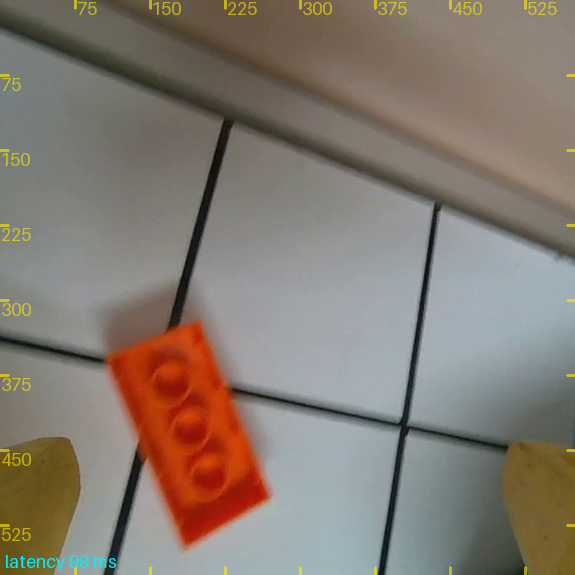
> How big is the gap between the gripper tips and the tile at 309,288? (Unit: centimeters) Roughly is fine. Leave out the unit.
10
